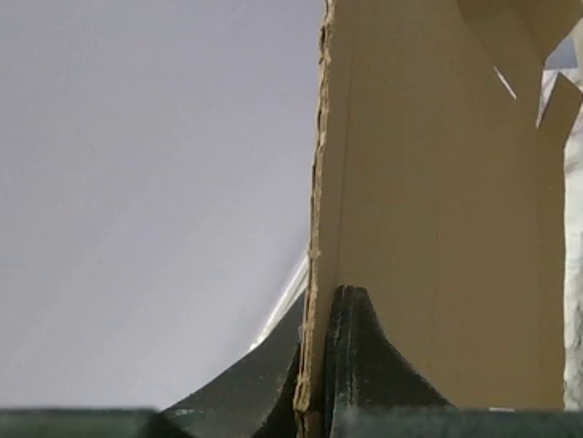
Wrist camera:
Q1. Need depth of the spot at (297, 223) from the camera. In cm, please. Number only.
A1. 87

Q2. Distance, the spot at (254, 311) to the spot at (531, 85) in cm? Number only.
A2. 46

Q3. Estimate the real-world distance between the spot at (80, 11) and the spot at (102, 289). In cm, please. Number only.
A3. 27

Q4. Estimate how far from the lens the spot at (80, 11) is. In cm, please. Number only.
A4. 62

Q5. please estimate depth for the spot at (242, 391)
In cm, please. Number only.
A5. 9

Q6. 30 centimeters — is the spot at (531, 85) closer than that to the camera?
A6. No.

